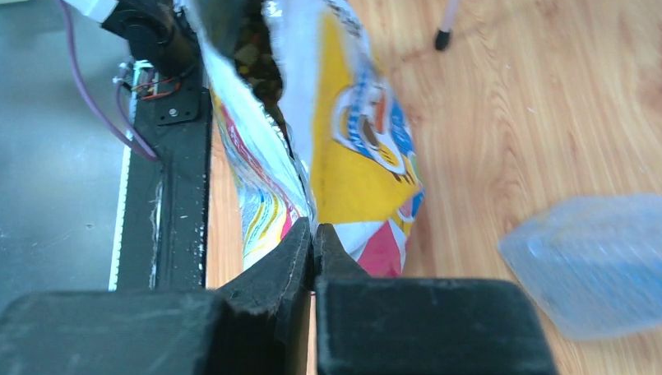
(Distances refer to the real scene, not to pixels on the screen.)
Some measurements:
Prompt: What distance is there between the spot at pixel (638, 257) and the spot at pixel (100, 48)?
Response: 28.6 inches

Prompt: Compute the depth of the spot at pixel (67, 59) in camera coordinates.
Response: 23.0 inches

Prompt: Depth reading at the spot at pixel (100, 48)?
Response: 22.8 inches

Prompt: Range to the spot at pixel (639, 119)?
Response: 15.4 inches

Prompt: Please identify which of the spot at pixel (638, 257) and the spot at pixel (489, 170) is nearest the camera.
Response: The spot at pixel (638, 257)

